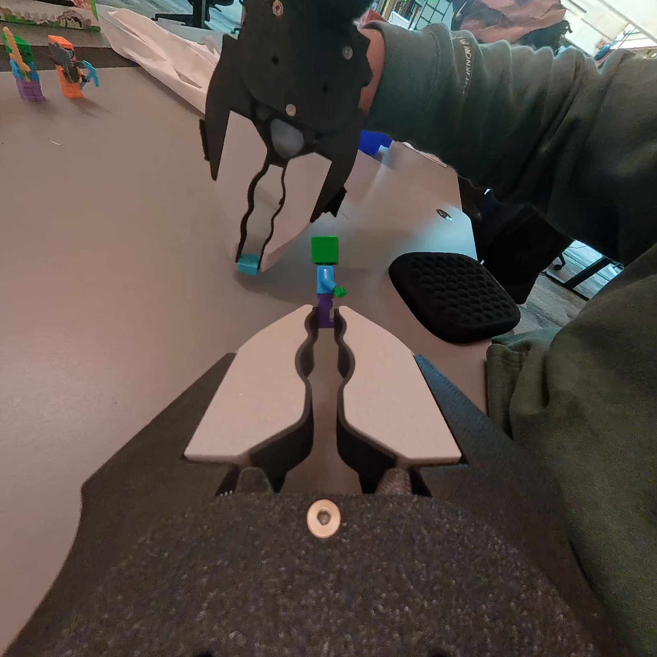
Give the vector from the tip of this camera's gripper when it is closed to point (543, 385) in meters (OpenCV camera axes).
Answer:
(0.166, 0.053, 0.068)

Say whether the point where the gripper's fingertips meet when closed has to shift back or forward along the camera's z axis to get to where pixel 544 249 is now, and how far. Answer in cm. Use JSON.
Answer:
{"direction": "forward", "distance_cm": 68.1}

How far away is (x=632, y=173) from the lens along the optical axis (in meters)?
0.233

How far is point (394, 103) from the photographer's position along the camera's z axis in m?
0.239

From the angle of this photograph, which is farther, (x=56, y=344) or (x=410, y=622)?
(x=56, y=344)

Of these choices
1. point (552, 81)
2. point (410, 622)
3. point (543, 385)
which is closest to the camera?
point (410, 622)

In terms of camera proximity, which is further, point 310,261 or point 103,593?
point 310,261

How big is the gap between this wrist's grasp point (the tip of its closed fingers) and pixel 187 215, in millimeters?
184

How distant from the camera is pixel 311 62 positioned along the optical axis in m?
0.155

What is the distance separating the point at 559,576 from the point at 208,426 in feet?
0.244

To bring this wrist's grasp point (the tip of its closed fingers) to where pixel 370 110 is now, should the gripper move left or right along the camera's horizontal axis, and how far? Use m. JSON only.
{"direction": "right", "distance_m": 0.038}

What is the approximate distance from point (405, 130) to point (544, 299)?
9.244 feet

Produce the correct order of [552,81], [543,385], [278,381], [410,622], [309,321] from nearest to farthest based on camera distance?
[410,622]
[278,381]
[309,321]
[543,385]
[552,81]

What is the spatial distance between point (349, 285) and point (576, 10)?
255.42 inches

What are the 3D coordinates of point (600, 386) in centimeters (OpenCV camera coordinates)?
(18.7, 4.0, 19.0)

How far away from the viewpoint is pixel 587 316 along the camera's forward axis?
0.761 feet

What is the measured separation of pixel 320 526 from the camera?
2.04 inches

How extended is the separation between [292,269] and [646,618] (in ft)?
0.939

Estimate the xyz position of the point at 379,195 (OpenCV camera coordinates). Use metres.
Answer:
(0.084, -0.216, 0.449)

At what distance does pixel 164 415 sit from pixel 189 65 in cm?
51.3

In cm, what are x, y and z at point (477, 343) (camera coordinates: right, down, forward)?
(16.3, 1.7, 30.3)

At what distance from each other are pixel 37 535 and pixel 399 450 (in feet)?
0.475

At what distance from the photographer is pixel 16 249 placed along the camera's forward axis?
16.8 cm

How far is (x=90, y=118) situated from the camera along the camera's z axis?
272 millimetres

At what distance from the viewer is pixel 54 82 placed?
0.932ft

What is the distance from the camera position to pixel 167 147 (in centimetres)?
29.5

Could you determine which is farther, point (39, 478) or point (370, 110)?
point (370, 110)
